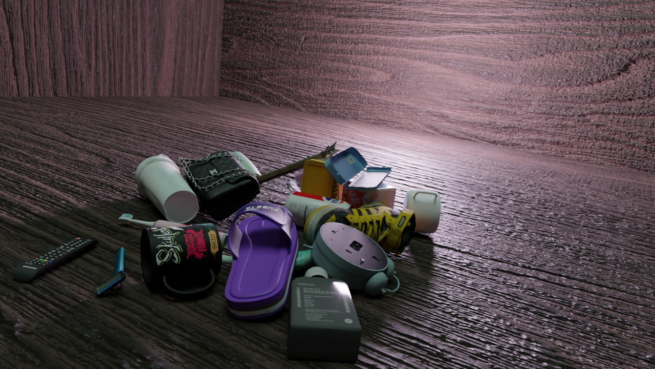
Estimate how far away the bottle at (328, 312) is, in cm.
62.3
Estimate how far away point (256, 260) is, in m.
0.671
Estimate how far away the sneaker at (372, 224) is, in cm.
86.9
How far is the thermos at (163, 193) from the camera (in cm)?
98.6
